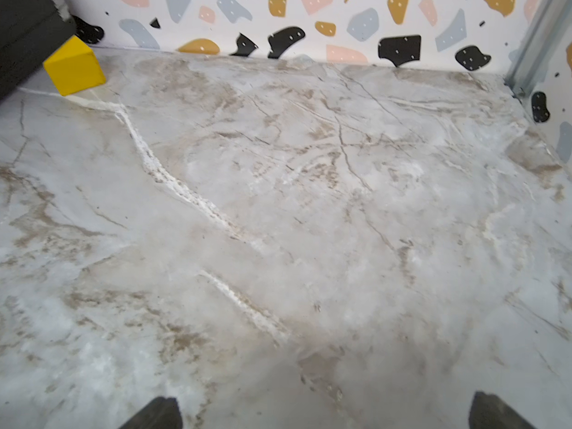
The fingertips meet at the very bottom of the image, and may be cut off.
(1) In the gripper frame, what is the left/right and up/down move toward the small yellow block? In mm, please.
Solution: 237 to the left, 86 up
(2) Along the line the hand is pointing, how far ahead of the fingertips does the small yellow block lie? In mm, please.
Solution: 258
